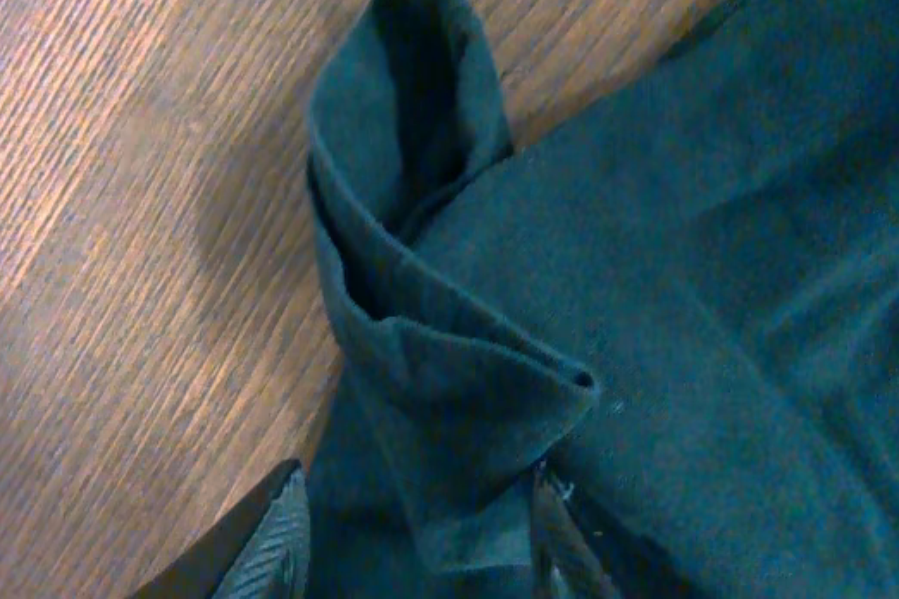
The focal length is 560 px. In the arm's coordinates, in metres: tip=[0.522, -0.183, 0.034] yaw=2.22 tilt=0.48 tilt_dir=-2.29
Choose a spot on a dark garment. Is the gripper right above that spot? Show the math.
Dark garment: pixel (648, 303)
Going straight down, the gripper lands at: (420, 474)
Gap right in the image ≈ 0.046 m
Gap up in the image ≈ 0.031 m
Image right, in the arm's axes = (cos(yaw), sin(yaw)) = (cos(2.22), sin(2.22)) = (-0.605, 0.797)
Image up, in the arm's axes = (-sin(yaw), cos(yaw)) = (-0.797, -0.605)
Move = gap right × image right + gap up × image up = 0.046 × (-0.605, 0.797) + 0.031 × (-0.797, -0.605) = (-0.053, 0.018) m
New position = tip + move = (0.522, -0.183) + (-0.053, 0.018) = (0.469, -0.165) m
Length of the move = √((-0.053)² + 0.018²) = 0.056 m
Lined up (within 0.02 m)? 0.056 ≥ 0.02, so no
